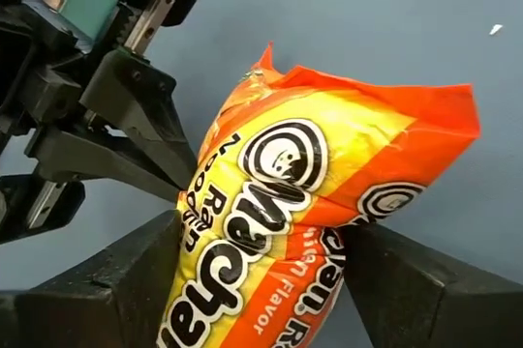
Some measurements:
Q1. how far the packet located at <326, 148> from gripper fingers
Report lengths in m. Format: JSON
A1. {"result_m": 0.04}

